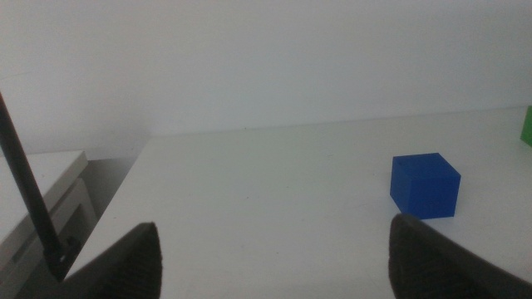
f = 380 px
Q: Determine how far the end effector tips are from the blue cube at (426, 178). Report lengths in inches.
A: Estimated at 11.6 inches.
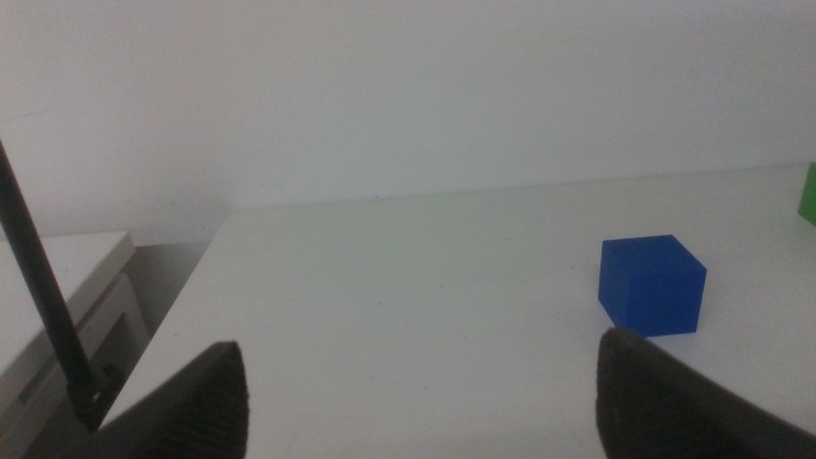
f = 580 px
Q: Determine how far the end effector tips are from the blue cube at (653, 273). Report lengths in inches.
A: Estimated at 11.7 inches.
